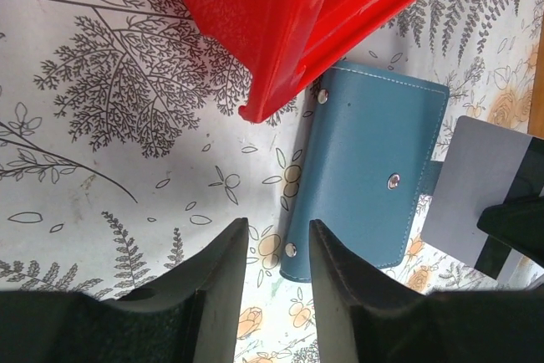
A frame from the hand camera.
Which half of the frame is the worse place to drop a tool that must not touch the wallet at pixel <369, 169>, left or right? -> Right
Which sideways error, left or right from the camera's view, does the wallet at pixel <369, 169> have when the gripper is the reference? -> Right
